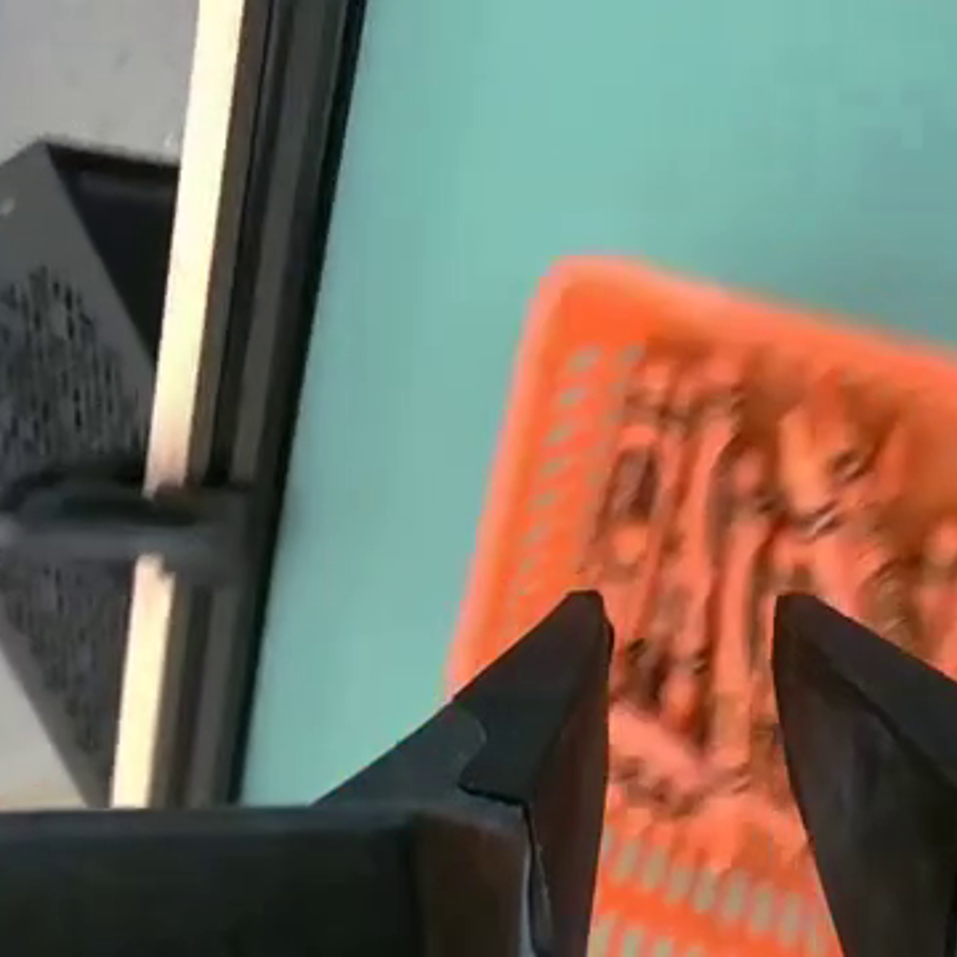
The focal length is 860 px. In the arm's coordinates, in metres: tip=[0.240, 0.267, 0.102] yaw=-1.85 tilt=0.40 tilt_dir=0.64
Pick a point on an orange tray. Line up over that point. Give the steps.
Orange tray: at (870, 532)
Where the gripper would land: (779, 536)
Gap right in the picture ≈ 0.019 m
Gap up in the picture ≈ 0.001 m
Picture right, in the arm's axes = (cos(yaw), sin(yaw)) = (cos(-1.85), sin(-1.85)) = (-0.276, -0.961)
Picture up, in the arm's axes = (-sin(yaw), cos(yaw)) = (0.961, -0.276)
Move = gap right * picture right + gap up * picture up = 0.019 * (-0.276, -0.961) + 0.001 * (0.961, -0.276) = (-0.004, -0.019) m
Goal = tip + move = (0.240, 0.267) + (-0.004, -0.019) = (0.236, 0.248) m
Distance to move = sqrt((-0.004)^2 + (-0.019)^2) = 0.019 m
Lined up before moving (within 0.02 m)? 0.019 < 0.02, so yes
